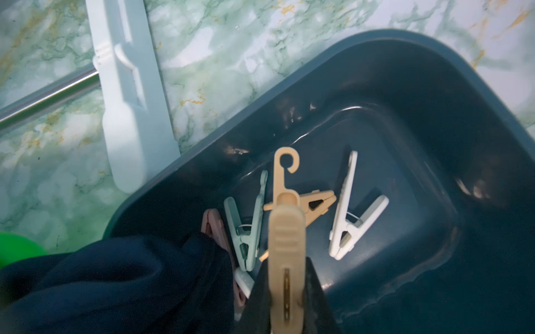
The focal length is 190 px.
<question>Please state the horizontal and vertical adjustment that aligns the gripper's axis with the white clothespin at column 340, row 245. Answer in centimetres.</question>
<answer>4.8 centimetres right, 2.9 centimetres down.</answer>
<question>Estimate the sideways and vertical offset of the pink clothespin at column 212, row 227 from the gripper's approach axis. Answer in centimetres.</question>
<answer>5.6 centimetres left, 2.7 centimetres down.</answer>
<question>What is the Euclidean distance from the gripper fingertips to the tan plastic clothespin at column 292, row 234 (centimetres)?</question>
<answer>3.8 centimetres.</answer>
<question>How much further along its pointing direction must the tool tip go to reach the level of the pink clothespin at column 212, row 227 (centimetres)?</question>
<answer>5.4 centimetres.</answer>
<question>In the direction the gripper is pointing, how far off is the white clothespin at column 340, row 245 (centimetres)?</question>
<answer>4.0 centimetres.</answer>
